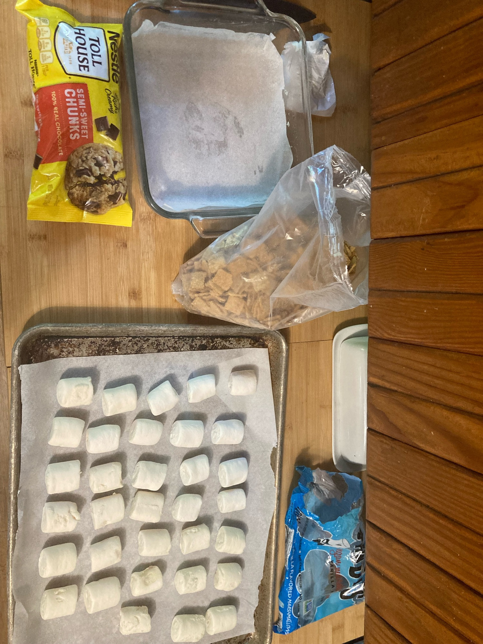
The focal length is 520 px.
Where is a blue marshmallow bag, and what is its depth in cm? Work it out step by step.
Pixel: (322, 549)
Edges: (309, 622), (335, 472)
Size in pixels = √((335 − 309)² + (622 − 472)²) = 152 px
Physical size ≈ 18.1 cm
Depth = focal length × physical size / size in pixels = 520 × 18.1 / 152 = 61.9 cm
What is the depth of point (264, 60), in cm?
55.0
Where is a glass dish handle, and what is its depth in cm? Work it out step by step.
Pixel: (217, 224)
Edges: (194, 228), (252, 215)
Size in pixels = √((252 − 194)² + (228 − 215)²) = 59 px
Physical size ≈ 6.6 cm
Depth = focal length × physical size / size in pixels = 520 × 6.6 / 59 = 58.2 cm
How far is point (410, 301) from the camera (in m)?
0.429
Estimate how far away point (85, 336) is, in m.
0.543
